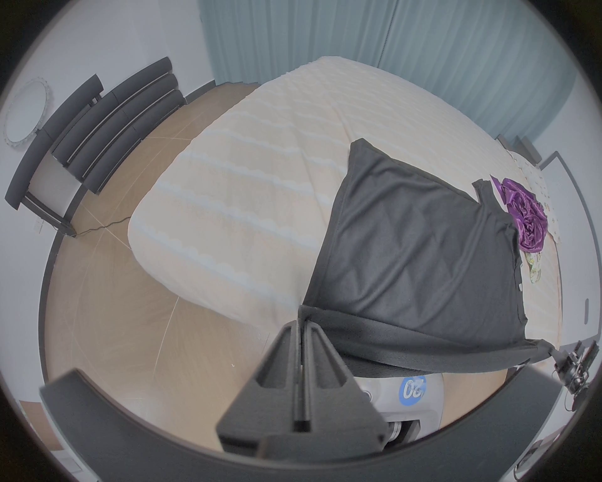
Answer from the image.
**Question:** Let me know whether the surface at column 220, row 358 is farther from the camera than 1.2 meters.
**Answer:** No

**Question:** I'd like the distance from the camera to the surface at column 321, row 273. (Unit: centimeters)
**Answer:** Roughly 19.0 centimeters

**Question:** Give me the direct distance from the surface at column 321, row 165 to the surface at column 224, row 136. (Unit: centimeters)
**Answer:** Roughly 20.6 centimeters

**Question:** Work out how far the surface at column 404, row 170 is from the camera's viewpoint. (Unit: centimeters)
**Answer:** Roughly 26.4 centimeters

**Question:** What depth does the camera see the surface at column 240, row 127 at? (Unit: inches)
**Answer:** Roughly 11.4 inches

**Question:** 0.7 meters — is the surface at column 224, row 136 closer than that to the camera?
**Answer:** Yes

